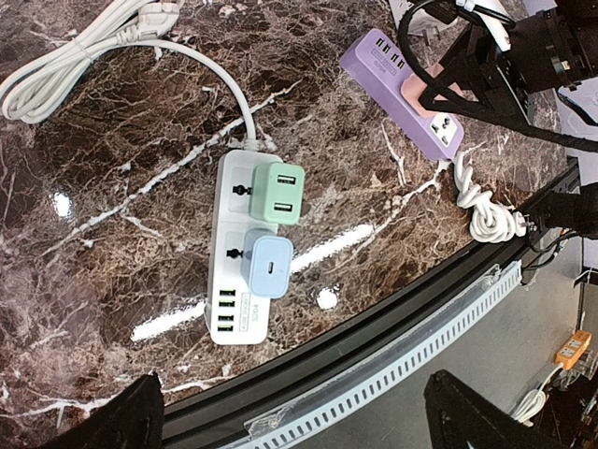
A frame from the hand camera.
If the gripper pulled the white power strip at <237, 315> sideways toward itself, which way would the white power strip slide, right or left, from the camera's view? right
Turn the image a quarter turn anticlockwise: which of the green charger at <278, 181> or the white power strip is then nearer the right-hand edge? the white power strip
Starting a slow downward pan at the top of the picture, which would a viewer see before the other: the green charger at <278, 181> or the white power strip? the green charger
